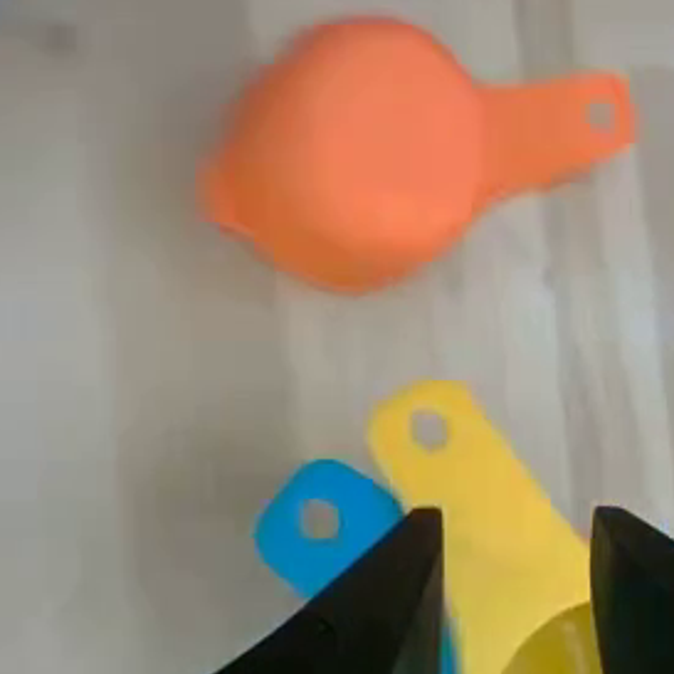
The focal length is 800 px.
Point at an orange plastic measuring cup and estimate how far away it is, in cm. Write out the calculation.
Location: (374, 146)
Endpoints: (341, 20), (463, 229)
Apparent span = √((463 − 341)² + (229 − 20)²) = 242 px
Physical span ≈ 6.0 cm
Distance = focal length × physical span ÷ apparent span = 800 × 6.0 ÷ 242 = 19.8 cm
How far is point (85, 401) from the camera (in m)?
0.20
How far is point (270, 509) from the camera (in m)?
0.18
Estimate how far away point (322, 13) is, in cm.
23.4
